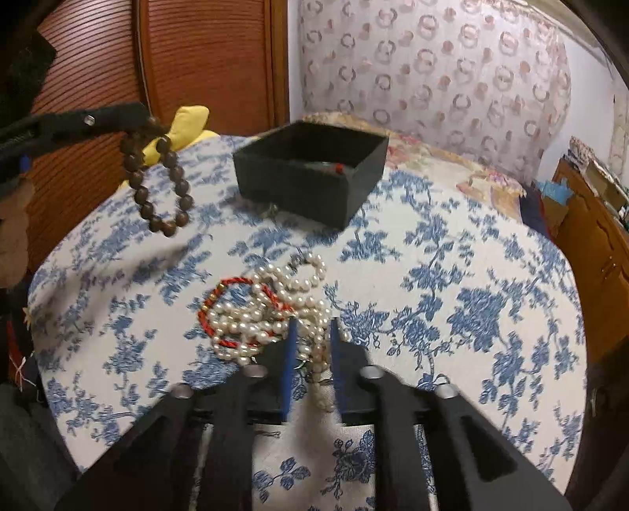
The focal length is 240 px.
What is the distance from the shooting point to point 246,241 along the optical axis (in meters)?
0.214

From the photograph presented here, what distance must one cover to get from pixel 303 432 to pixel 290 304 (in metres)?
0.087

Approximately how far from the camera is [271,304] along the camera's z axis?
0.168 metres

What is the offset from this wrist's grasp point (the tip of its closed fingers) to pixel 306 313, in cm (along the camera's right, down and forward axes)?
(-0.5, -0.4, 3.4)

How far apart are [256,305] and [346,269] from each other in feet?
0.247

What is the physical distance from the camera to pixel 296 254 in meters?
0.202

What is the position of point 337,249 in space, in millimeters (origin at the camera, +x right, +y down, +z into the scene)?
(20, -13, 206)

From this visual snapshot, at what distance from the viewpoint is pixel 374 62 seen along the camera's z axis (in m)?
1.392

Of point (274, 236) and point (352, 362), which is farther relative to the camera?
point (274, 236)

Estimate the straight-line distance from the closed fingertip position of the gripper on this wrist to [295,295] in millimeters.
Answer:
49

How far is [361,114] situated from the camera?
179.5cm

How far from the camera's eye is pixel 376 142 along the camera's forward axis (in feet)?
0.839

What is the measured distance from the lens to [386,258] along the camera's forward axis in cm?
19.9

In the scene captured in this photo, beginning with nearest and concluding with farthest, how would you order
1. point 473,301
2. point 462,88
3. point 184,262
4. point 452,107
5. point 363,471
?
point 363,471 < point 473,301 < point 184,262 < point 462,88 < point 452,107

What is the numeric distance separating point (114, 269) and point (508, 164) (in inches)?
89.89

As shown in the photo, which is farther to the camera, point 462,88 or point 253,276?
point 462,88

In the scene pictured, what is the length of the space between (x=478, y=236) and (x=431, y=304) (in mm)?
121

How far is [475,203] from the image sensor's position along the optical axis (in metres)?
0.260

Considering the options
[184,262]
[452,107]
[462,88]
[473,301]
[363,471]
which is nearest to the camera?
[363,471]

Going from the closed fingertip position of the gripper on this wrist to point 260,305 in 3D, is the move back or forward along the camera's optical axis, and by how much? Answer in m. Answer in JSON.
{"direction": "forward", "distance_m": 0.039}

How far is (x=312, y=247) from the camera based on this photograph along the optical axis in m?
0.207

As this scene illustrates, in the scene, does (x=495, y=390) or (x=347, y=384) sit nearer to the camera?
(x=347, y=384)

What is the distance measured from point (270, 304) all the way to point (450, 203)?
0.242 m

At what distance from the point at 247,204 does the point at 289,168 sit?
0.078 meters

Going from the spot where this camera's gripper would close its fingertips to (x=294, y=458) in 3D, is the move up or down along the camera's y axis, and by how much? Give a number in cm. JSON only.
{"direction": "down", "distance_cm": 7.0}

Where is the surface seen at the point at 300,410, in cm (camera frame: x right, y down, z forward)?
(-0.7, 8.4, 12.3)

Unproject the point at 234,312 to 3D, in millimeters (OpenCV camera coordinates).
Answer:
(-55, 33, 162)
